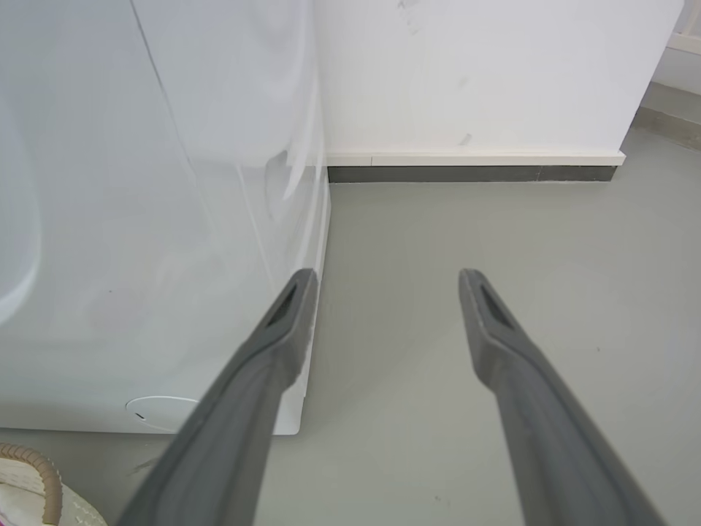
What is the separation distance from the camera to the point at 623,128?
0.740 m

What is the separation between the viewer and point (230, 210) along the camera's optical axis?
23.2cm

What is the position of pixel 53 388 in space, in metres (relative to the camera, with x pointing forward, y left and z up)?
(0.365, 0.288, -0.122)

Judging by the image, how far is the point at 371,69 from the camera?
2.298 feet

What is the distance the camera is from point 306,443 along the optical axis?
460mm

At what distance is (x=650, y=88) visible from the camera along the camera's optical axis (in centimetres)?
111.2

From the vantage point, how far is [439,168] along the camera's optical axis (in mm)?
836

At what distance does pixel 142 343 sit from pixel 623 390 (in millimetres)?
584

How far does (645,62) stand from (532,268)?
1.559 ft

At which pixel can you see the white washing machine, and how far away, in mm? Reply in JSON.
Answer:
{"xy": [98, 218], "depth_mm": 206}

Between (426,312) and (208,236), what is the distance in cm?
44.4

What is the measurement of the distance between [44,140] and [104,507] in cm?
43.7

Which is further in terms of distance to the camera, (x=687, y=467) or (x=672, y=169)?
(x=672, y=169)

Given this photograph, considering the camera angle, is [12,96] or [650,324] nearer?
[12,96]

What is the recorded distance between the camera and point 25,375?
347 millimetres

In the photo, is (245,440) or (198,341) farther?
(198,341)

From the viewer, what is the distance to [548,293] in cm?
60.1

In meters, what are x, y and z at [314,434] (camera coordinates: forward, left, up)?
(0.468, 0.046, -0.219)
